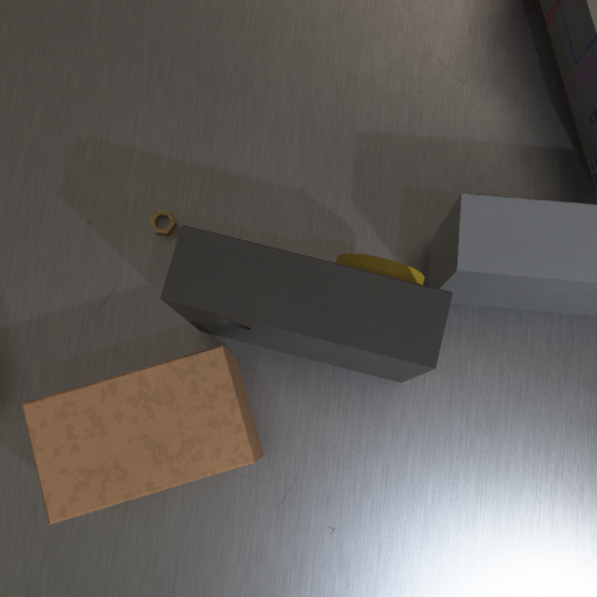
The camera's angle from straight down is 10 degrees.
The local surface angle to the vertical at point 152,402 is 90 degrees.
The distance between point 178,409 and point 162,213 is 9.6 cm.
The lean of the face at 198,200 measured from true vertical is 90 degrees.
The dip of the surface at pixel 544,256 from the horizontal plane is 0 degrees.
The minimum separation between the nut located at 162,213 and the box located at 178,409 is 5.8 cm.
